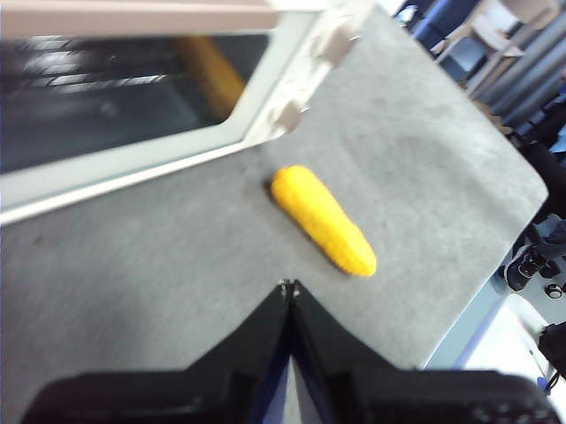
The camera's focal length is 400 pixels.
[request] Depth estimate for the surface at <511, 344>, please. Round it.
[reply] 46 cm
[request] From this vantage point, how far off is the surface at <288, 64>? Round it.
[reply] 31 cm
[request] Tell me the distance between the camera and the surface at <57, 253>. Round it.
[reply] 28 cm
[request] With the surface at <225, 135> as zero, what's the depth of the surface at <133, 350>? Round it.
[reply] -9 cm
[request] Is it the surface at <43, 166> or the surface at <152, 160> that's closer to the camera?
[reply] The surface at <43, 166>
